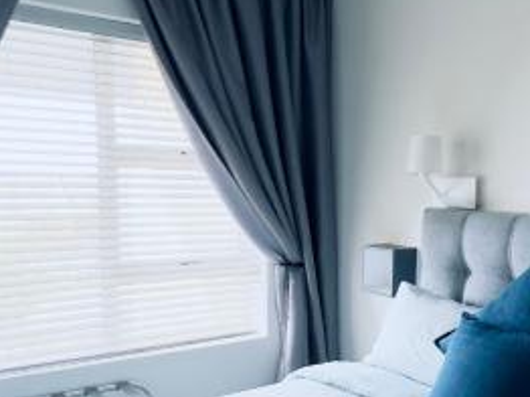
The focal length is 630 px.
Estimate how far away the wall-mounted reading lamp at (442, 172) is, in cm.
259.2
